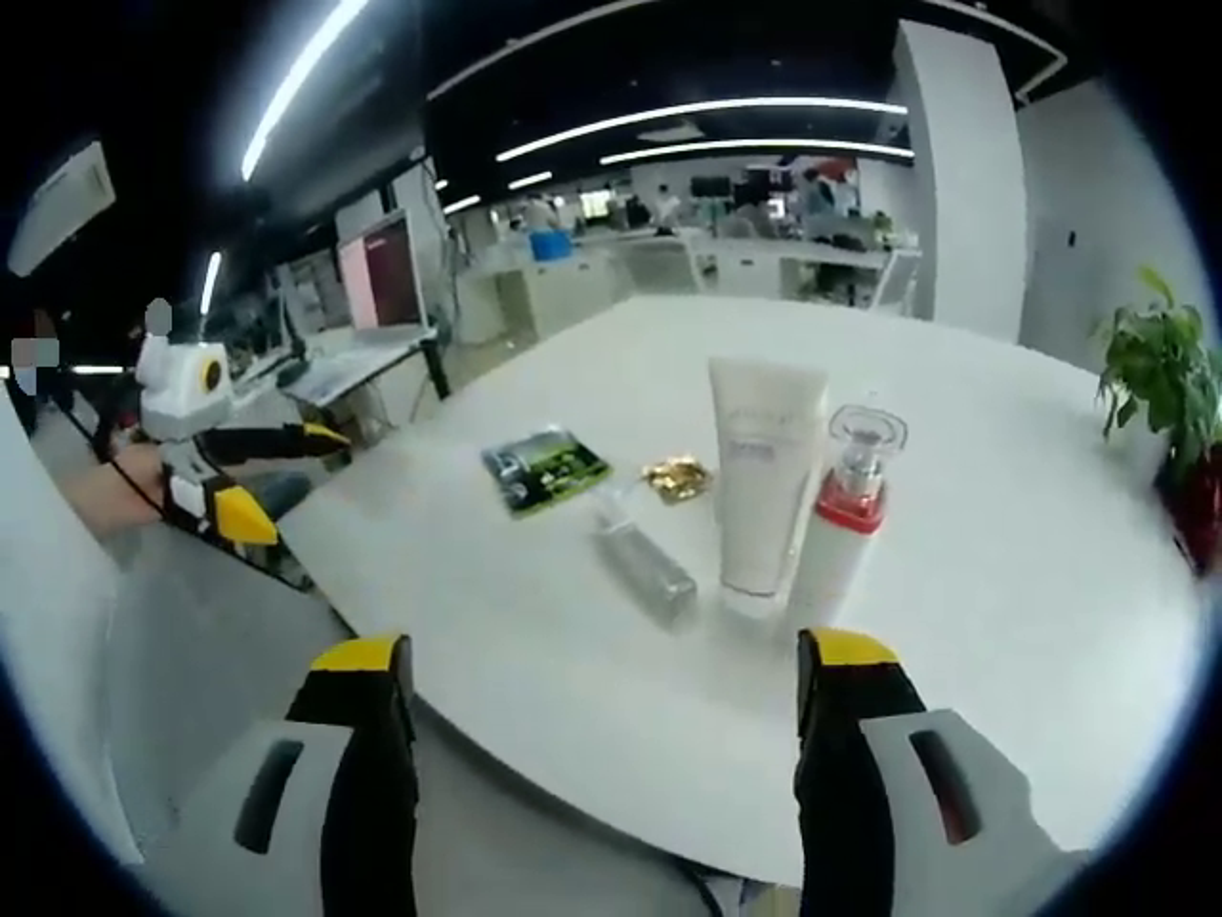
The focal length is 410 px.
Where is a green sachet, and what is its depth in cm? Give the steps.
Position in the image: (545, 469)
Opposite edges: (498, 486), (587, 447)
Apparent size = sqrt((587 - 498)^2 + (486 - 447)^2) = 97 px
Physical size ≈ 11.6 cm
Depth = focal length * physical size / apparent size = 410 * 11.6 / 97 = 49.0 cm
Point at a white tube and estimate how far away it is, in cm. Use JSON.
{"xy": [766, 480], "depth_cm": 20.1}
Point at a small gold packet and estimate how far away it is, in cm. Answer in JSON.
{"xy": [676, 480], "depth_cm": 41.7}
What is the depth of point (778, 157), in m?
3.866
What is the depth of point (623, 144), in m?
4.360
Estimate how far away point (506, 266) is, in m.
3.153
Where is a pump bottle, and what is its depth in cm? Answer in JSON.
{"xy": [841, 539], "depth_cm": 17.4}
